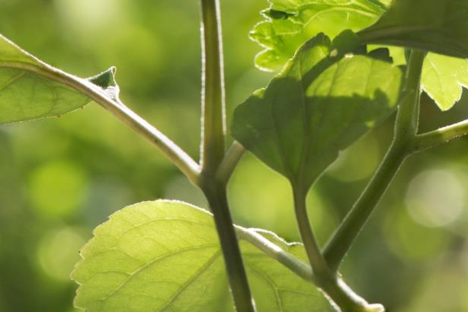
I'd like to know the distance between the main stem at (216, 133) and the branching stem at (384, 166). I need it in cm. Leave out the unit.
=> 3.0
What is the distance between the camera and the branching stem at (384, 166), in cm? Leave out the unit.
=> 25.6
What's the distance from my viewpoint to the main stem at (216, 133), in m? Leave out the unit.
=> 0.253
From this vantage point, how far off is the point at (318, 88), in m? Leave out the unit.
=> 0.245
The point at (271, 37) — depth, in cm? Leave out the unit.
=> 27.1
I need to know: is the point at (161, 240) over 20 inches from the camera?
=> no
